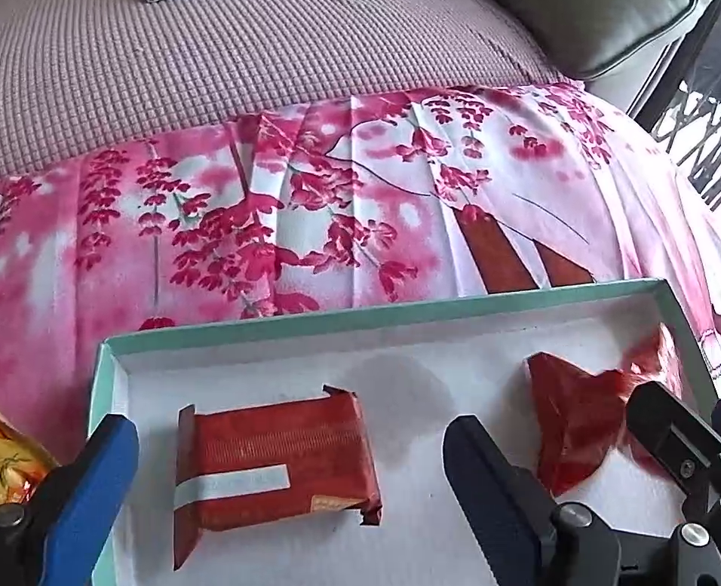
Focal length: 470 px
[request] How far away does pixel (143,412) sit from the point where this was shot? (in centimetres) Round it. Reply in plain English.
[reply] The z-distance from the camera to pixel (143,412) is 17 centimetres.
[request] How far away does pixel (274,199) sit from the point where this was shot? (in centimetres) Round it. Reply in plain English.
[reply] The z-distance from the camera to pixel (274,199) is 24 centimetres.
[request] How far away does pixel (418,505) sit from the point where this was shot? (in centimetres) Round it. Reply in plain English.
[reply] The z-distance from the camera to pixel (418,505) is 17 centimetres.
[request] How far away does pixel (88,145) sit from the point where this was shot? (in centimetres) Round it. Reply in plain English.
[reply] The z-distance from the camera to pixel (88,145) is 25 centimetres.
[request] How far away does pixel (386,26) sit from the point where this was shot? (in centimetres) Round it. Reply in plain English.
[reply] The z-distance from the camera to pixel (386,26) is 36 centimetres.
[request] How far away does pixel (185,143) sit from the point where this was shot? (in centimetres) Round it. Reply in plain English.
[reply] The z-distance from the camera to pixel (185,143) is 26 centimetres.
